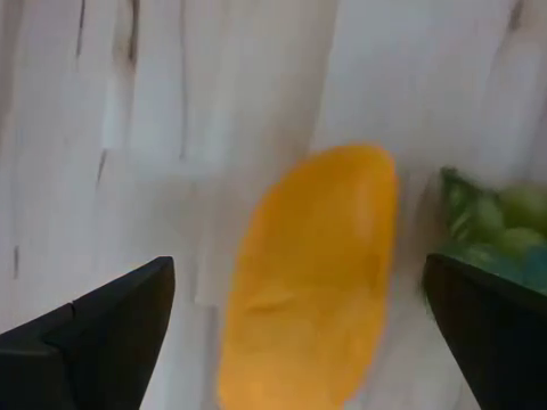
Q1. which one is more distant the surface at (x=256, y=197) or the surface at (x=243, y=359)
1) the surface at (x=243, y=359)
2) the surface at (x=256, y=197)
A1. 2)

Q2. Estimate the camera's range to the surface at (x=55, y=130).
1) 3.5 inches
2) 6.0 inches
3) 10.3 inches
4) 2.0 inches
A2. 2)

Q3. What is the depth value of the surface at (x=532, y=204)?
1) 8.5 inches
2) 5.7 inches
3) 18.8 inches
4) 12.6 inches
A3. 2)

